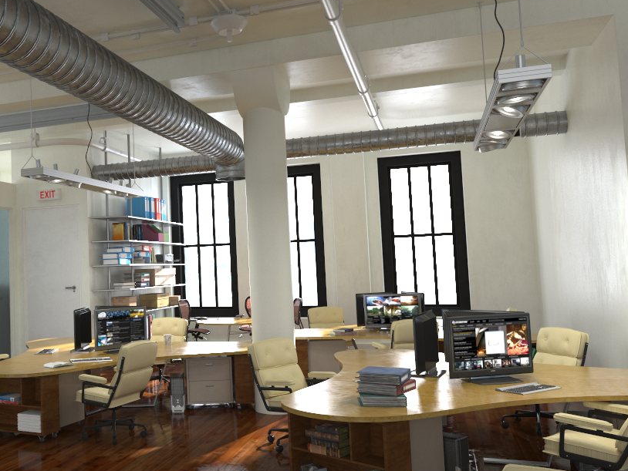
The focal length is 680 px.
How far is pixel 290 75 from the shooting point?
28.7 feet

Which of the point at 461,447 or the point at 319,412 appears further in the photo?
the point at 461,447

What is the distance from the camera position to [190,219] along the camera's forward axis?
2114 centimetres

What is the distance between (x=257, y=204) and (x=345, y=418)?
4076 mm

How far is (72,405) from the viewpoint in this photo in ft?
24.0

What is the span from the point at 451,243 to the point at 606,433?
57.4ft

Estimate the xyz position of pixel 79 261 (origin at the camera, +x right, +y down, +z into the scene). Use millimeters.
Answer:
(-4202, 491, 11945)

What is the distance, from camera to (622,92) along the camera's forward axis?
7608 millimetres

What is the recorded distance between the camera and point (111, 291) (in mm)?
12780

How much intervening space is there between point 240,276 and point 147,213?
2771mm

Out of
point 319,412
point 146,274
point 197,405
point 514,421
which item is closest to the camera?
point 319,412

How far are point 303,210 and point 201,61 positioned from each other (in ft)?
44.9

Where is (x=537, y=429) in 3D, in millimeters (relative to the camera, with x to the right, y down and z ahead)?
(2129, 1915, 7520)

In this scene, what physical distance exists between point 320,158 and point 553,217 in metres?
4.85

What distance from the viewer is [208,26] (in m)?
7.50

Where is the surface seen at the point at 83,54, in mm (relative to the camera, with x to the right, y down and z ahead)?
(-1831, -1478, 5280)

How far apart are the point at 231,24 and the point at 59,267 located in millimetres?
6869

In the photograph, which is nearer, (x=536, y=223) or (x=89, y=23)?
(x=89, y=23)

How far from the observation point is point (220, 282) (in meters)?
21.3

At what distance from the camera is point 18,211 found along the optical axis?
12168 millimetres

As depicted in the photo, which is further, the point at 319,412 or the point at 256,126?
the point at 256,126

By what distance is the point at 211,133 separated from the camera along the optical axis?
8777mm

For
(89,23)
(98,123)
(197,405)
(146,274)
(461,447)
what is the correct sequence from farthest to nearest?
1. (146,274)
2. (98,123)
3. (197,405)
4. (89,23)
5. (461,447)
